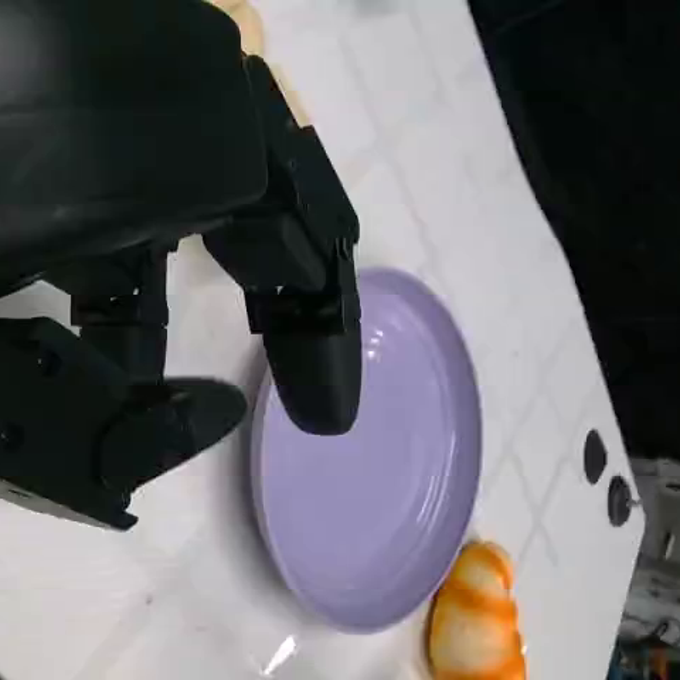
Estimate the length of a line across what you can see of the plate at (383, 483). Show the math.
Physical span ≈ 19.8 cm
Edges: (365, 268), (365, 631)
Span in pixels = 631 − 268 = 363 px
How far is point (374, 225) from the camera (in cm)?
35.8
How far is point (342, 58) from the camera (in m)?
0.34
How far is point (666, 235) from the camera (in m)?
0.76
